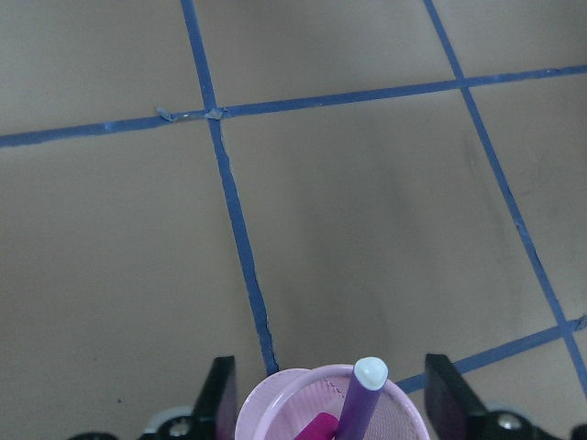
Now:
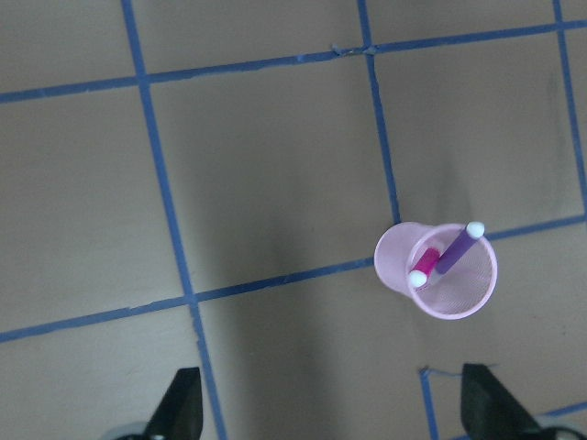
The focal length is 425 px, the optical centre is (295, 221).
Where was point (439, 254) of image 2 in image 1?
[336, 420]
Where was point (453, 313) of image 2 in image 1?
out of view
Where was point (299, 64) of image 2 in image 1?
[107, 134]
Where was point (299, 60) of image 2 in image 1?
[107, 129]
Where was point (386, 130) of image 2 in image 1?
[244, 220]
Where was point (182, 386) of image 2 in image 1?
on the gripper
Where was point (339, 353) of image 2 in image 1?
out of view
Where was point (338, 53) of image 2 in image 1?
[167, 118]
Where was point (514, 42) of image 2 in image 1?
[411, 104]
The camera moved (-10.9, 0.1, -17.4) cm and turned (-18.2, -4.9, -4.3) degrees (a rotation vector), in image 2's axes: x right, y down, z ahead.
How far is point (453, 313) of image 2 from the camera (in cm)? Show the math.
Match in image 1: out of view, so can't triangulate
Depth ≈ 39.3 cm
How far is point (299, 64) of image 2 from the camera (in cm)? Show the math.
Match in image 1: (107, 134)
Lens distortion: small
With the camera's turn undone = (107, 134) rotated by (18.2, 4.9, 4.3) degrees = (141, -31)
Parallax in x = 141 - 299 = -158 px
Pixels from centre = 141 - 295 = -154 px
Depth = (focal length · move right - pixels from centre · move ahead) / parallax = (425 · (-10.9) - (-154) · (-17.4)) / (-158) = (-4632.5 - 2679.6) / (-158) = -7312.1 / (-158) = 46.3 cm
